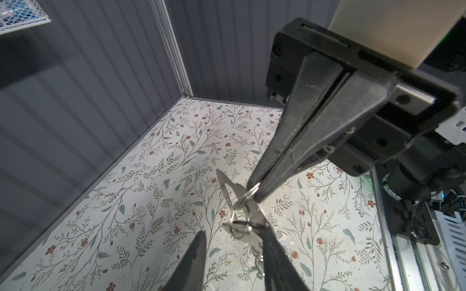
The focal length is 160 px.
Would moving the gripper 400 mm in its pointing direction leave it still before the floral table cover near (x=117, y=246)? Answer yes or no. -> No.
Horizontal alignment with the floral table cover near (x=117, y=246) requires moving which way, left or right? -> Left.
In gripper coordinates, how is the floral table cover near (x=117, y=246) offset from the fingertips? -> Left: 252 mm; down: 260 mm; forward: 170 mm.
